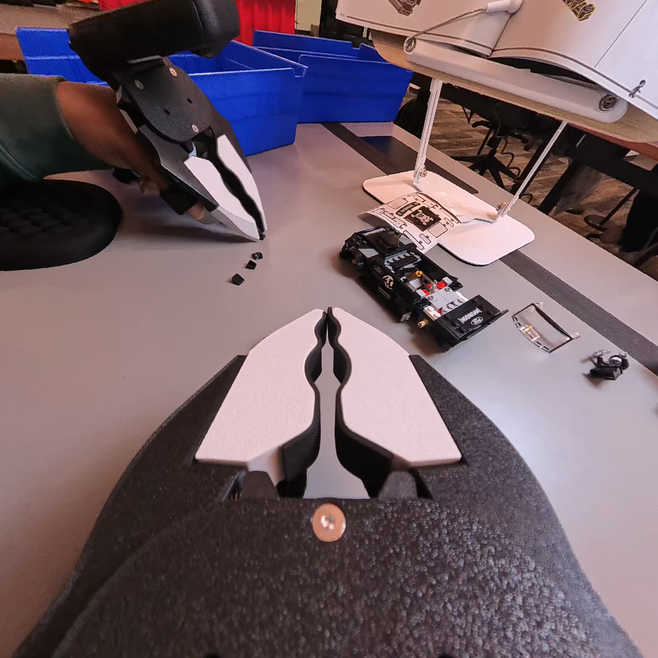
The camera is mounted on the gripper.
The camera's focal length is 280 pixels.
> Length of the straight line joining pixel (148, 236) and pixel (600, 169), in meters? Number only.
1.756
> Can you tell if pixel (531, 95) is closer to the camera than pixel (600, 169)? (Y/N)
Y
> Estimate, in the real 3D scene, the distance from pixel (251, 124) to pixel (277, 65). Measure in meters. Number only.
0.138
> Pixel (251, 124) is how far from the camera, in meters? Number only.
0.394
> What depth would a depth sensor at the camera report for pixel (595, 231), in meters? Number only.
2.118
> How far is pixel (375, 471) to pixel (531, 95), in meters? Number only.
0.355
